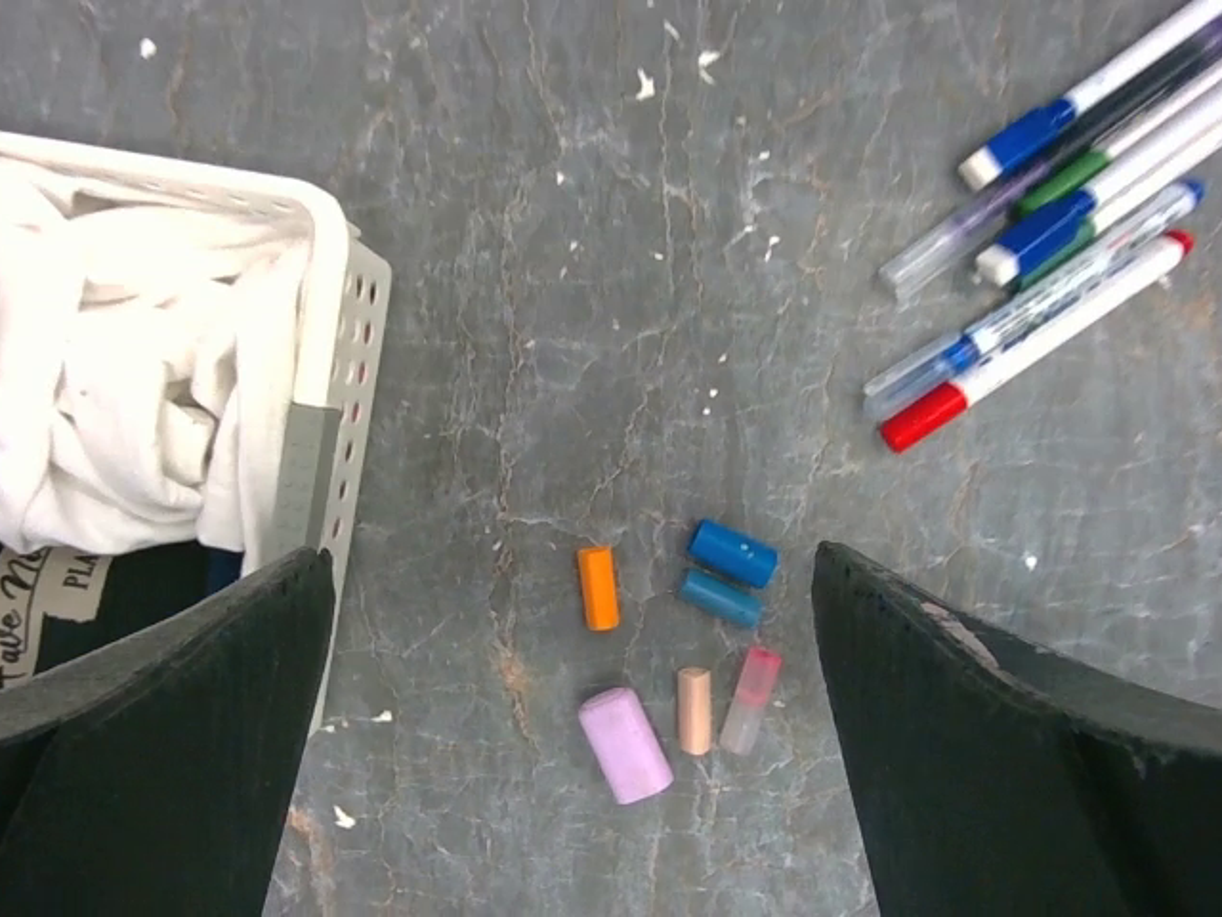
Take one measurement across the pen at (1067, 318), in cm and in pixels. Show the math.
True size ≈ 12.3 cm
Edge pixels: (886, 444), (1188, 236)
Size in pixels = √((1188 - 886)² + (444 - 236)²) = 367 px
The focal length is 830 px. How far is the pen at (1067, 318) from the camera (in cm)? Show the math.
Distance from the camera = focal length · true size / size in pixels = 830 · 12.3 / 367 = 27.8 cm
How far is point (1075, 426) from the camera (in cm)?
29.9
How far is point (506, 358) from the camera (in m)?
0.321
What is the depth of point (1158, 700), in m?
0.082
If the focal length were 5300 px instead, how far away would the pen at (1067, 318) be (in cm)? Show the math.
Distance from the camera = focal length · true size / size in pixels = 5300 · 12.3 / 367 = 177.6 cm
